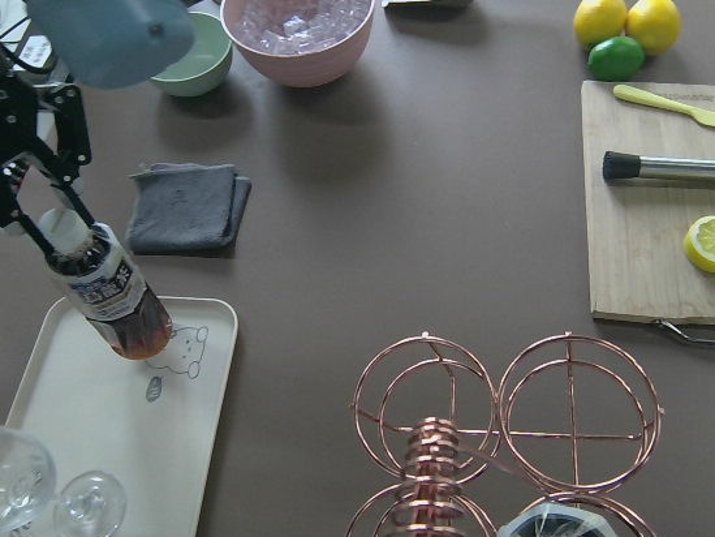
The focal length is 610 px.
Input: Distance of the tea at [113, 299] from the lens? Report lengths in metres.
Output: 0.524 meters
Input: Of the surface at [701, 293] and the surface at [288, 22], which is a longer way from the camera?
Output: the surface at [288, 22]
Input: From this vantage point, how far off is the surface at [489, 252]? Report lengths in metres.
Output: 0.676 meters
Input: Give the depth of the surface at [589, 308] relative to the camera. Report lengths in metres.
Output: 0.630 meters
